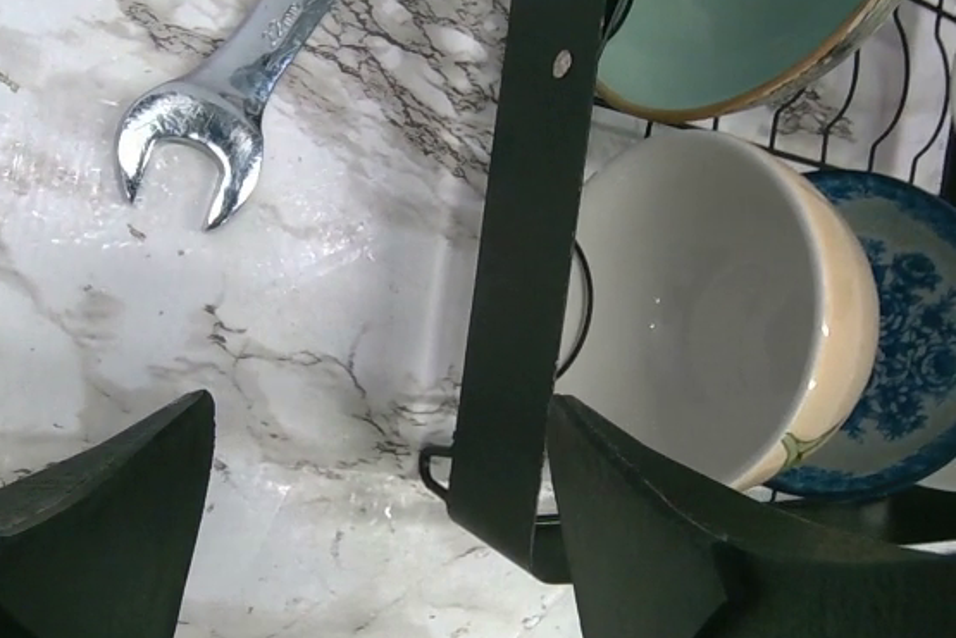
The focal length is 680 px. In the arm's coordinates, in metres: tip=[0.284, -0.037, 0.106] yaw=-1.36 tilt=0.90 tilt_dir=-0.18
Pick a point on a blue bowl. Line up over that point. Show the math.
Blue bowl: pixel (896, 437)
Spot straight below the gripper: (274, 363)
Offset right in the image ≈ 0.181 m
Offset up in the image ≈ -0.023 m
Image right, in the arm's axes = (cos(yaw), sin(yaw)) = (cos(-1.36), sin(-1.36)) = (0.209, -0.978)
Image up, in the arm's axes = (-sin(yaw), cos(yaw)) = (0.978, 0.209)
Move = offset right × image right + offset up × image up = 0.181 × (0.209, -0.978) + (-0.023) × (0.978, 0.209) = (0.015, -0.182) m
Target = tip + move = (0.284, -0.037) + (0.015, -0.182) = (0.299, -0.219) m
Distance to move = √(0.015² + (-0.182)²) = 0.183 m
Already lined up (within 0.02 m)? 0.183 ≥ 0.02, so no
